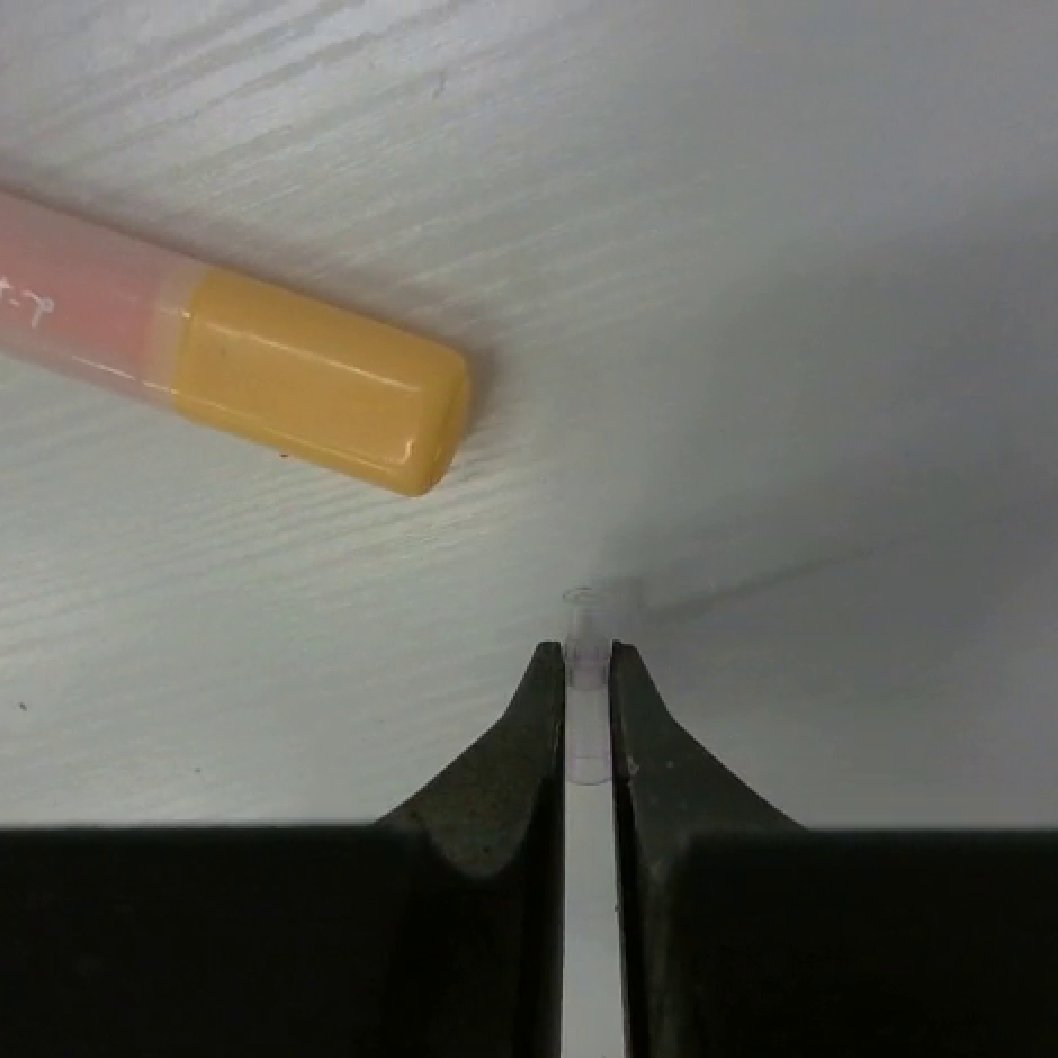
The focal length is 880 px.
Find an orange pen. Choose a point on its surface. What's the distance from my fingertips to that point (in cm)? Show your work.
Where the fingertips would meet: at (588, 665), depth ≈ 14.9 cm
Orange pen: at (41, 282), depth ≈ 12.3 cm
Ahead = object depth − fingertip depth = 12.3 − 14.9 = -2.6 cm
Right of the fingertips ≈ -7.7 cm
Down from the fingertips ≈ -5.8 cm
Total distance = √(ahead² + right² + down²) = √((-2.6)² + (-7.7)² + (-5.8)²) = 10.0 cm
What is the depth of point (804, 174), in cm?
12.7
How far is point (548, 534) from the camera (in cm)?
15.1
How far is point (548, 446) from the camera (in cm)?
14.5
